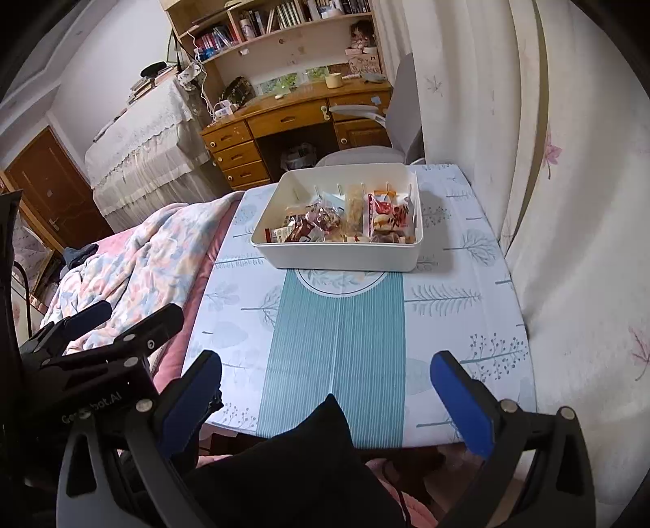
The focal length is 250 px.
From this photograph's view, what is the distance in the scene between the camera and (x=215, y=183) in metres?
1.58

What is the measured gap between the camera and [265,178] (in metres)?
1.56

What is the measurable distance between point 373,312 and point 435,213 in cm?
27.9

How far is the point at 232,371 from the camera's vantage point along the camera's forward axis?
16.39 inches

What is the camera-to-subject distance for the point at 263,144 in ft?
4.66

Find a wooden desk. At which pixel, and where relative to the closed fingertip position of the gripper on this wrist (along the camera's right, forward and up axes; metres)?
(293, 118), offset (-0.187, 1.054, 0.947)

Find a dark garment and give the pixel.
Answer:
(308, 459)

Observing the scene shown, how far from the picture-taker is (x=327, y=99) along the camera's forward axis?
1.07m

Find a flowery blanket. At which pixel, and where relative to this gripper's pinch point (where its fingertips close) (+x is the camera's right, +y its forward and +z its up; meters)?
(154, 252), offset (-0.749, 0.768, 0.157)

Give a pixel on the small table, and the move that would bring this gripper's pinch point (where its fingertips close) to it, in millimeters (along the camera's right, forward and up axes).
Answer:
(447, 308), offset (207, 262, -12)

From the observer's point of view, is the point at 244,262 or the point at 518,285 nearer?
the point at 518,285

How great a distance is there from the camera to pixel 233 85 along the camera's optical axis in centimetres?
126.7

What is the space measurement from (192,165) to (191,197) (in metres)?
0.27

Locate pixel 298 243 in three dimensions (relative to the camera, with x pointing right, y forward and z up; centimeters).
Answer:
(-4.8, 42.8, 6.4)

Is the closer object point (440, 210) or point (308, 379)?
point (308, 379)

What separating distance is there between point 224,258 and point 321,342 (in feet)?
1.14

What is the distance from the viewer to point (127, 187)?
146.0 cm

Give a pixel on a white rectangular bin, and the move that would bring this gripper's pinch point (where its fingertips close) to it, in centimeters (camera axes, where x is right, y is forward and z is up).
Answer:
[339, 256], offset (2.3, 31.1, 7.8)

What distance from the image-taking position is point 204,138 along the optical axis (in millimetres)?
1288

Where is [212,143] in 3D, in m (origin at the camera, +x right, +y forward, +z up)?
(-0.734, 1.319, 0.881)

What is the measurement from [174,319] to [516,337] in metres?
0.47

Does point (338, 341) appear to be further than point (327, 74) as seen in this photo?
No
